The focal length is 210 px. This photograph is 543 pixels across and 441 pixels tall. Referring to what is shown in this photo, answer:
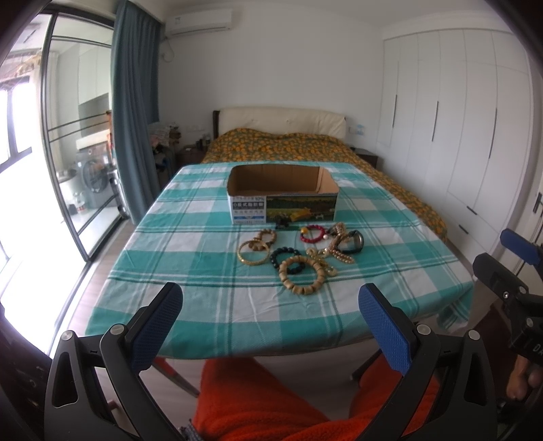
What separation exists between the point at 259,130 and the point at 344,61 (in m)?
1.61

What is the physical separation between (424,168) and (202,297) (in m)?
2.58

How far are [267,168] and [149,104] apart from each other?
2.44 m

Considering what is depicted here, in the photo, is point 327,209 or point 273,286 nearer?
point 273,286

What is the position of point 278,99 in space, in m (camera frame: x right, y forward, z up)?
(0.116, 2.368, 1.625)

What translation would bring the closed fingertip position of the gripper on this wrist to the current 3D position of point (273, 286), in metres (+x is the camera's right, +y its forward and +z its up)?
(0.007, 0.237, -0.076)

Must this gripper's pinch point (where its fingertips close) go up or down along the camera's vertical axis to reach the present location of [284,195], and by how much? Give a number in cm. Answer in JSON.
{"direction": "up", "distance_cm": 10.6}

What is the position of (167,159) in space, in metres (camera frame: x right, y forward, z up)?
(-1.228, 2.237, 0.788)

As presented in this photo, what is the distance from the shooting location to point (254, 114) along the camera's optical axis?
2.31 metres

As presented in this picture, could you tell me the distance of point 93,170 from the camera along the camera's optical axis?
174.7 centimetres

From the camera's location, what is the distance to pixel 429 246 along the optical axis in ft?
1.50

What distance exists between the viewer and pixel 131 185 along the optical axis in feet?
5.44

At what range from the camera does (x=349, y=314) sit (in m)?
0.31

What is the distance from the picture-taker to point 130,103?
1346mm

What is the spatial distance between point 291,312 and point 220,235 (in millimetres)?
258

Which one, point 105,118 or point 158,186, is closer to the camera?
point 105,118

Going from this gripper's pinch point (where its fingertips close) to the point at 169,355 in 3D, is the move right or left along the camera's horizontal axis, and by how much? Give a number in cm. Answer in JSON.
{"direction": "left", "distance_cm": 15.4}

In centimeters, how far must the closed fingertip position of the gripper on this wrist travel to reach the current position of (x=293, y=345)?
20.9

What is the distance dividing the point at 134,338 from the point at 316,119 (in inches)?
110.65

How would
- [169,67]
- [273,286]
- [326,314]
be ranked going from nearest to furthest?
[326,314]
[273,286]
[169,67]

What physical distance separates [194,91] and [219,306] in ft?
9.11

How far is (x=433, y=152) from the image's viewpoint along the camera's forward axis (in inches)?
66.18

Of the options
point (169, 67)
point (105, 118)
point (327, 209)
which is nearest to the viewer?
point (327, 209)

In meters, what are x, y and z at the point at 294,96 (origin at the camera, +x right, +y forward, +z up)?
(0.326, 2.359, 1.686)

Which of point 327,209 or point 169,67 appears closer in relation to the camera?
point 327,209

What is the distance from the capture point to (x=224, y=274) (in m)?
0.39

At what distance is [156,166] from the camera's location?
6.763ft
